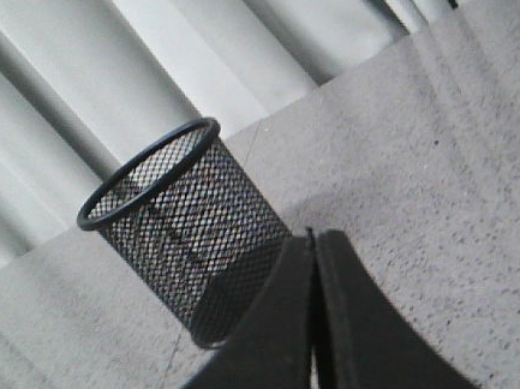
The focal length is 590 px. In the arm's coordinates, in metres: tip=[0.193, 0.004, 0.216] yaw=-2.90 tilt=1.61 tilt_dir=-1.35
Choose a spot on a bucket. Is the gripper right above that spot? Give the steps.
Bucket: at (180, 221)
Spot straight below the gripper: below the image
Gap right in the image ≈ -0.093 m
Gap up in the image ≈ 0.154 m
Image right, in the arm's axes = (cos(yaw), sin(yaw)) = (cos(-2.90), sin(-2.90)) = (-0.971, -0.239)
Image up, in the arm's axes = (-sin(yaw), cos(yaw)) = (0.239, -0.971)
Move = gap right · image right + gap up · image up = -0.093 · (-0.971, -0.239) + 0.154 · (0.239, -0.971) = (0.127, -0.127) m
New position = tip + move = (0.193, 0.004) + (0.127, -0.127) = (0.320, -0.123) m
Length of the move = √(0.127² + (-0.127)²) = 0.180 m
Lined up (within 0.02 m)? 0.180 ≥ 0.02, so no
